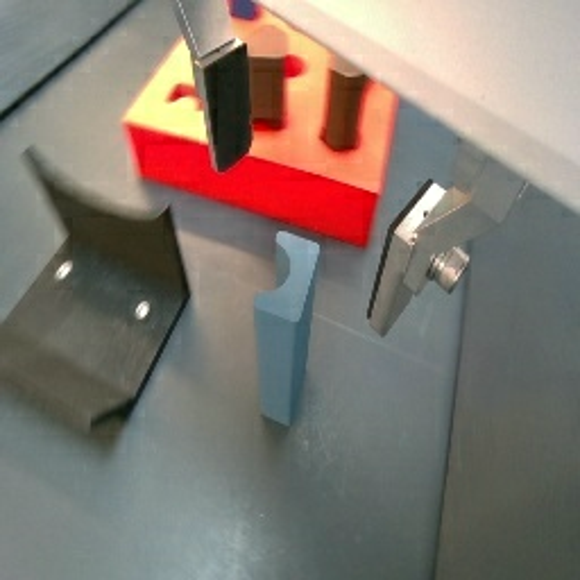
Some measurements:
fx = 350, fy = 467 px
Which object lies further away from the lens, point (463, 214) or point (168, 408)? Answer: Point (168, 408) is further away.
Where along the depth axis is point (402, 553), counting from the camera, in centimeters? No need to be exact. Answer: That's 21 cm.
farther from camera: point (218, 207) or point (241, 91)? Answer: The more distant is point (218, 207).
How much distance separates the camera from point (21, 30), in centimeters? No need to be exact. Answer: It's 41 cm away.
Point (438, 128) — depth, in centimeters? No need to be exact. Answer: Point (438, 128) sits about 40 cm away.
